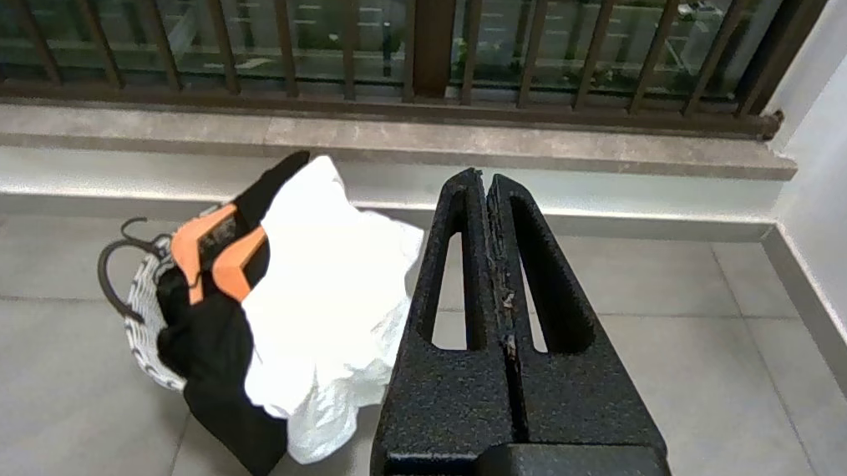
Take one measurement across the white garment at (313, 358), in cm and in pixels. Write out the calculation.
Actual size ≈ 37.9 cm
Endpoints: (291, 454), (349, 203)
Size in the image = √((349 − 291)² + (454 − 203)²) = 258 px
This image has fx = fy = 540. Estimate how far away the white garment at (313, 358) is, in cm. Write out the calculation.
Depth = focal length × actual size / size in the image = 540 × 37.9 / 258 = 79.3 cm
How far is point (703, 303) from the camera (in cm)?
126.8
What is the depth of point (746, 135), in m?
1.234
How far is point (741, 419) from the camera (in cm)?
108.8
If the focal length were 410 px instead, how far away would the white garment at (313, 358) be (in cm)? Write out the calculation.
Depth = focal length × actual size / size in the image = 410 × 37.9 / 258 = 60.2 cm
